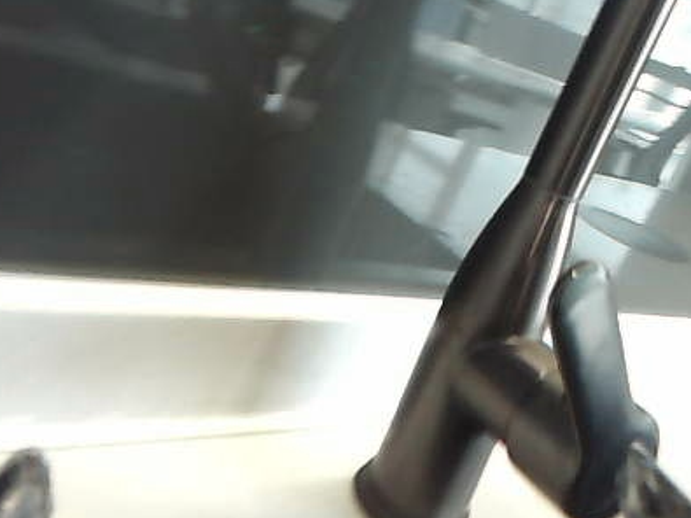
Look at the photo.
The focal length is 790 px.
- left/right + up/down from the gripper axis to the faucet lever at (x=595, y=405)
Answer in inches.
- right: 2.5 inches and down: 3.9 inches
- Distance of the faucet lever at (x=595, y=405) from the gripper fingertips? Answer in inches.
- 6.3 inches
